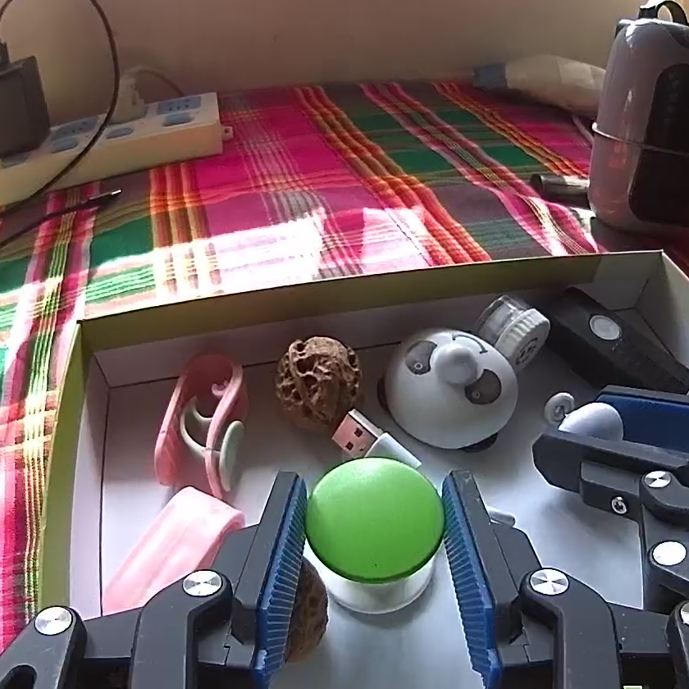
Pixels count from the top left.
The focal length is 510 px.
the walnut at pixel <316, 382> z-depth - 15 centimeters
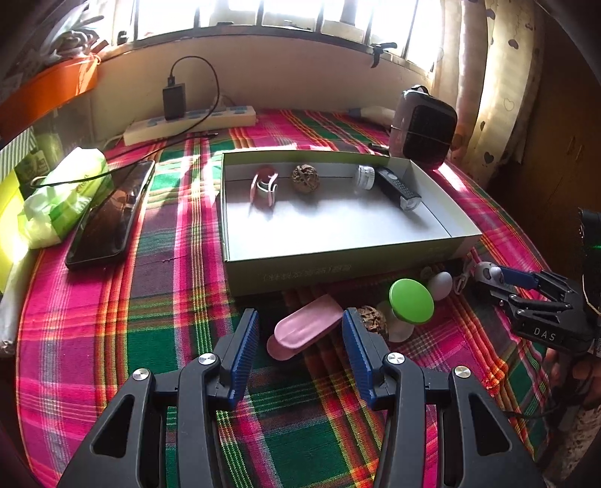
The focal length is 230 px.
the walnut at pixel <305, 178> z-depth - 21 centimeters
